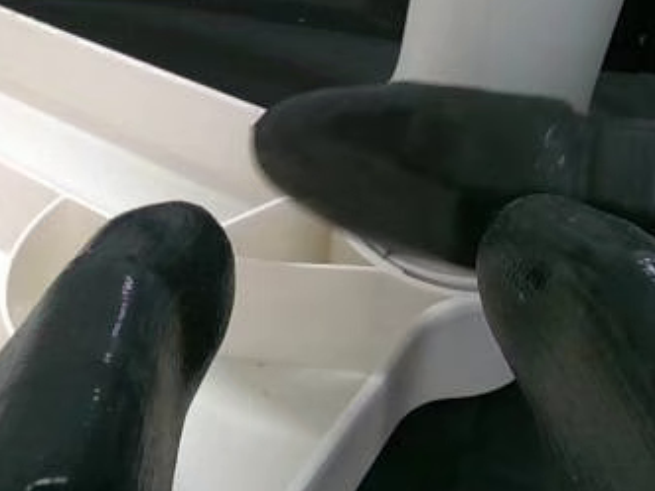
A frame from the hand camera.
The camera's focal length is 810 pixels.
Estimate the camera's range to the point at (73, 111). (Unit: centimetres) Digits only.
26
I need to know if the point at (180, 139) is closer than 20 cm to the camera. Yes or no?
No
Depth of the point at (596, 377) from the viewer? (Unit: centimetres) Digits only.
7
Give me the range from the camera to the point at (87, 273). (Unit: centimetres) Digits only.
8
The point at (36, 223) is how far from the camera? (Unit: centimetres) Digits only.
19
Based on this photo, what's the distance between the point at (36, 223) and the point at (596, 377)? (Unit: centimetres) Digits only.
15
